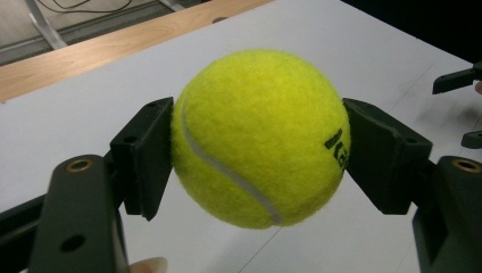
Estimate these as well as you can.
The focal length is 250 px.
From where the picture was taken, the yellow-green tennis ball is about 60 mm away.
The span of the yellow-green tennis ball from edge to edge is 53 mm.
